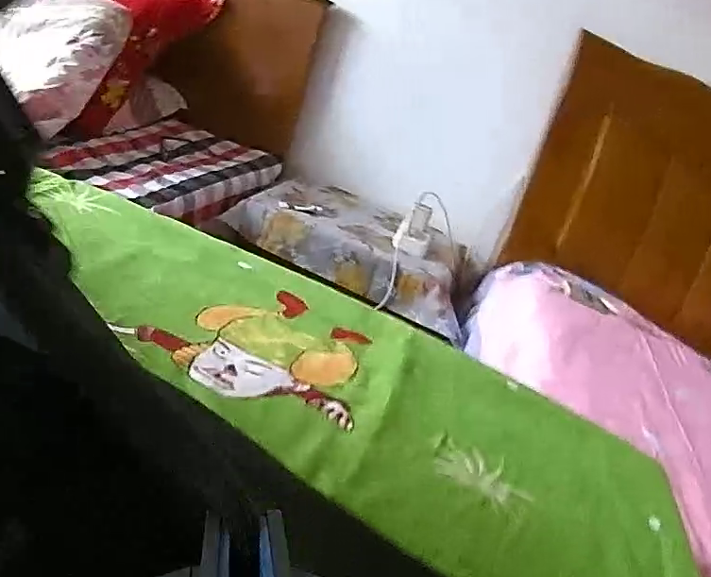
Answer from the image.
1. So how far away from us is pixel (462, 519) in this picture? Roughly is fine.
0.3 meters or so.
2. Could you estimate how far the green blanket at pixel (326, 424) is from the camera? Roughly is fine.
I'd estimate 0.3 meters.
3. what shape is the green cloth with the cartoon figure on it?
it's a long rectangle.
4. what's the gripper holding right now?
nothing
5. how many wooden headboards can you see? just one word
two
